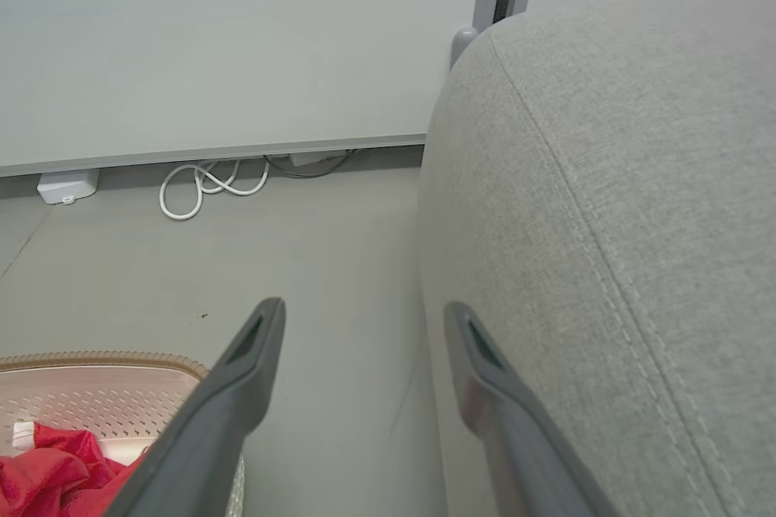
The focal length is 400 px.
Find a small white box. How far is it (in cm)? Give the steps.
Position in the image: (65, 186)
Edge pixels: (38, 189), (96, 185)
Apparent span = sqrt((96 - 38)^2 + (189 - 185)^2) = 58 px
Actual span ≈ 9.9 cm
Distance = focal length * actual span / apparent span = 400 * 9.9 / 58 = 68.3 cm
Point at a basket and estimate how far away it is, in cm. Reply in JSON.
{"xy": [51, 385], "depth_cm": 35.2}
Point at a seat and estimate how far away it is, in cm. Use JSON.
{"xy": [664, 205], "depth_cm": 14.9}
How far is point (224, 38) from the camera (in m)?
0.544
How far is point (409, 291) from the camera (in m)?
0.566
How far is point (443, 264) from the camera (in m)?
0.296
